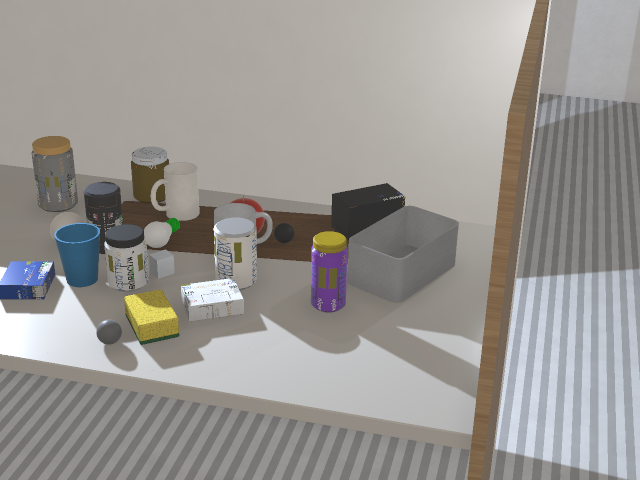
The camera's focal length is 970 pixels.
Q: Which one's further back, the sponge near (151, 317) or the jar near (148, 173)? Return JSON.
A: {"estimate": "jar"}
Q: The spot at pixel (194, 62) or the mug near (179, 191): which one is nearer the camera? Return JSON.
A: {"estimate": "mug near (179, 191)"}
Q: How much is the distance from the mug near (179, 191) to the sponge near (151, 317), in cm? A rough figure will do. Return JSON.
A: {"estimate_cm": 42}
